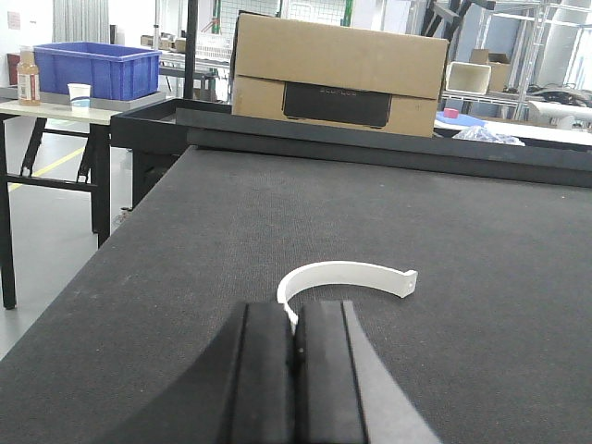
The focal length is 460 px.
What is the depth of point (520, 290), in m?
0.51
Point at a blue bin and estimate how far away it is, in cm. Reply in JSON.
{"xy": [96, 69], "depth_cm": 149.2}
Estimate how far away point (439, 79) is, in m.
1.00
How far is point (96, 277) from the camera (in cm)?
45.5
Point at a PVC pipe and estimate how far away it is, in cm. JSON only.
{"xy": [346, 272], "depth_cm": 48.3}
